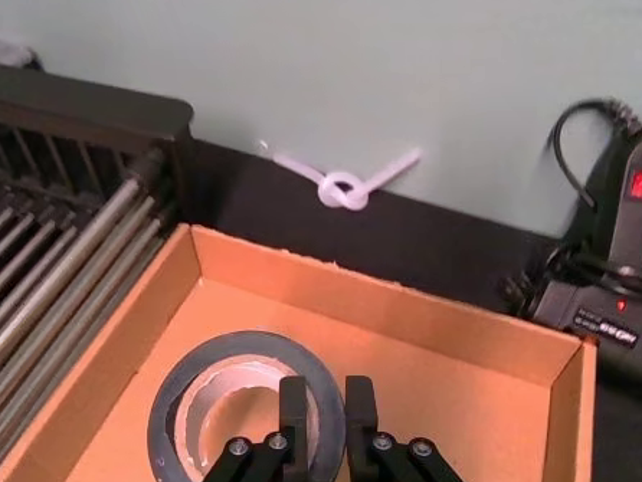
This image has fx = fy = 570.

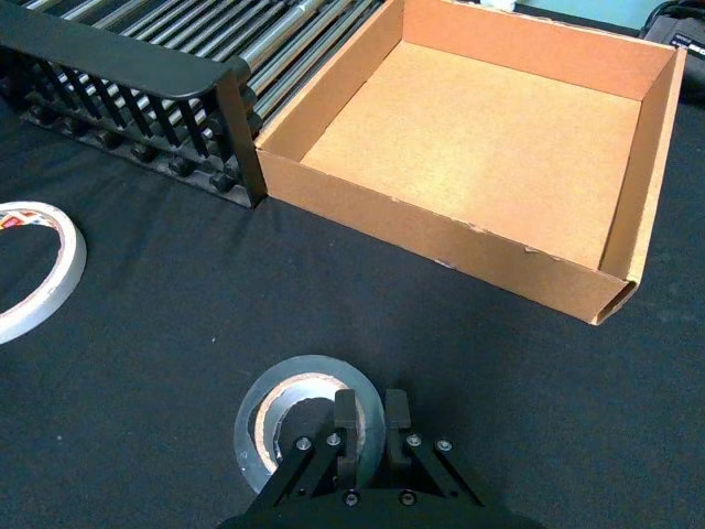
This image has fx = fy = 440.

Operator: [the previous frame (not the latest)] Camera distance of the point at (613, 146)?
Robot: 27.6 centimeters.
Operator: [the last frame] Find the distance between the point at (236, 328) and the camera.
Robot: 21.9 centimeters.
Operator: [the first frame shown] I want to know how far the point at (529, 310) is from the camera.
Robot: 26.2 centimeters.
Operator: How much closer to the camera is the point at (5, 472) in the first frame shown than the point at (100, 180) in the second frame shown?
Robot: 7.6 centimeters.
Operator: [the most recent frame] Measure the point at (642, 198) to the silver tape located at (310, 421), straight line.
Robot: 19.1 centimeters.
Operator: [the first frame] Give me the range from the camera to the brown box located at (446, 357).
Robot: 28.2 centimeters.
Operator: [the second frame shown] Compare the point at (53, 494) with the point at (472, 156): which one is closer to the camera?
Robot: The point at (53, 494).
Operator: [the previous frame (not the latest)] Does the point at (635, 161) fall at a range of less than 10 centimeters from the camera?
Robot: No.
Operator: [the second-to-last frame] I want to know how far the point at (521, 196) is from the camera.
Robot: 32.3 centimeters.
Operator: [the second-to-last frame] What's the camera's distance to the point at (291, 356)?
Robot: 18.9 centimeters.
